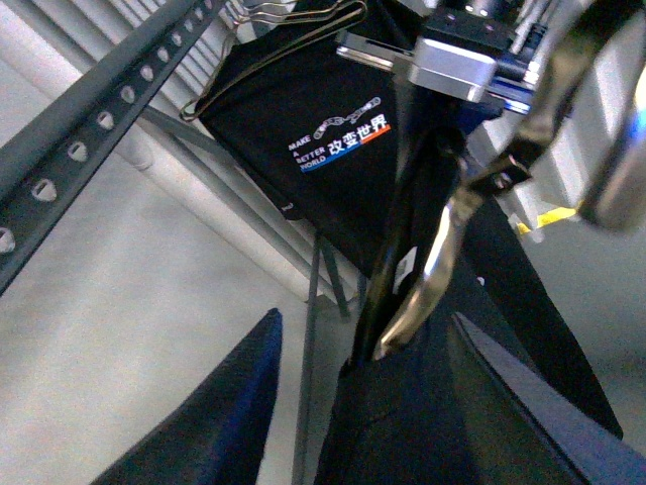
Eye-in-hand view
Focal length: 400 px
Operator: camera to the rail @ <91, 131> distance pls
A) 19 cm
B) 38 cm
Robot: B) 38 cm
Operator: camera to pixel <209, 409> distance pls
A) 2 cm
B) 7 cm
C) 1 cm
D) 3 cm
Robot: B) 7 cm
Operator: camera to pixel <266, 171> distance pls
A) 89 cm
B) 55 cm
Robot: A) 89 cm
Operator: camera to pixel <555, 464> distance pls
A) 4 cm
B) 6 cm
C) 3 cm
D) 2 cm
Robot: B) 6 cm
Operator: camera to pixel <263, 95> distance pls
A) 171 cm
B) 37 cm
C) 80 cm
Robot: C) 80 cm
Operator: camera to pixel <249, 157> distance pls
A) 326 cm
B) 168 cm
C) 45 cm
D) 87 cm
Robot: D) 87 cm
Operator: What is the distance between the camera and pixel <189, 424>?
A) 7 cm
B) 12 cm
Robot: A) 7 cm
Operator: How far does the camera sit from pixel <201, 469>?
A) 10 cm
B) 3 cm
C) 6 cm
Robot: C) 6 cm
